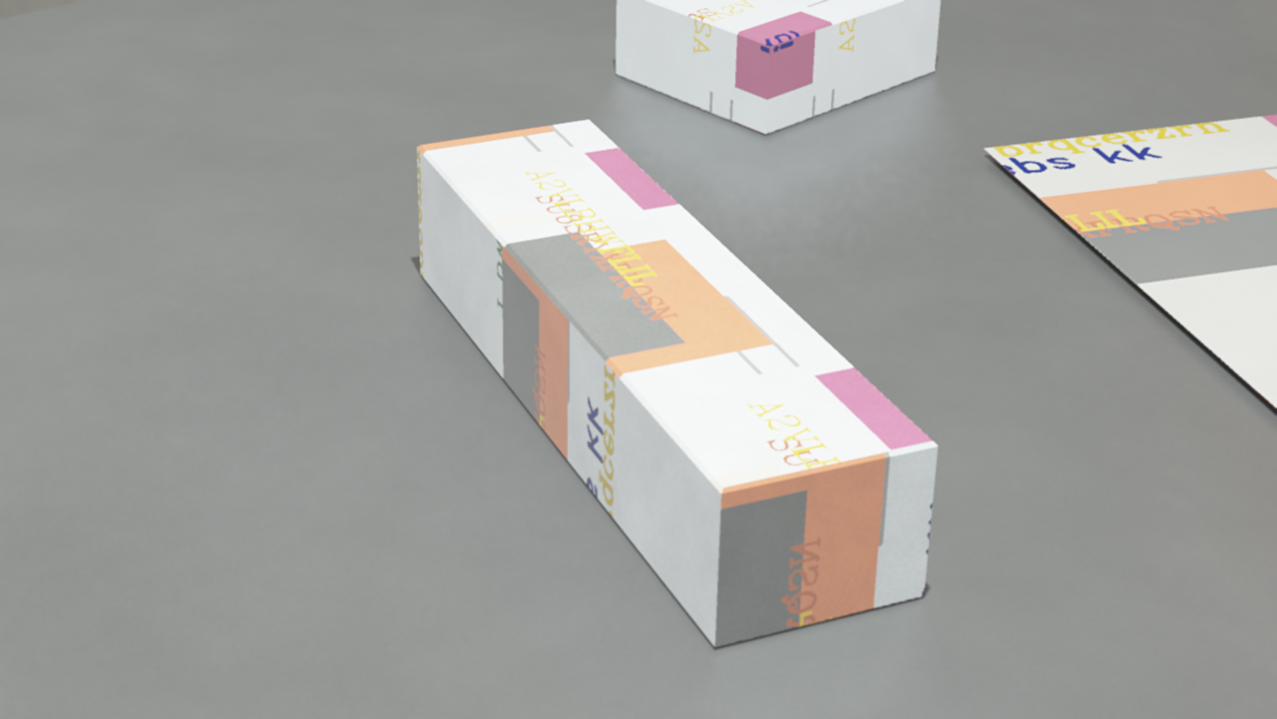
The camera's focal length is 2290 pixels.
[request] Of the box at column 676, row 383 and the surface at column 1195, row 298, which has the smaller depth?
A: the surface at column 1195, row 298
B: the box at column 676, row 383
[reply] B: the box at column 676, row 383
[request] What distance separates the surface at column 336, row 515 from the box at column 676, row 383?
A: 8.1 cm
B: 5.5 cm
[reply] A: 8.1 cm
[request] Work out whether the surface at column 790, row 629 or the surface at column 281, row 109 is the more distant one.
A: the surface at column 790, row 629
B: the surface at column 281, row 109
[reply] B: the surface at column 281, row 109
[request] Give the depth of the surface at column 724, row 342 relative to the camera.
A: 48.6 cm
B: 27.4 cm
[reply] A: 48.6 cm
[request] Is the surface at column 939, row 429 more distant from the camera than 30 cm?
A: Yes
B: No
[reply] A: Yes
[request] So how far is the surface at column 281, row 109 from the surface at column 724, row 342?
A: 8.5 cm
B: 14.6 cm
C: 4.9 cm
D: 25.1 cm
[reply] D: 25.1 cm
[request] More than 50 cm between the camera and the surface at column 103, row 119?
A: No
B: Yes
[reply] B: Yes
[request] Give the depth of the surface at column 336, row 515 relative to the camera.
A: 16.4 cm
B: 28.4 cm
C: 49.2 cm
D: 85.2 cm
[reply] C: 49.2 cm
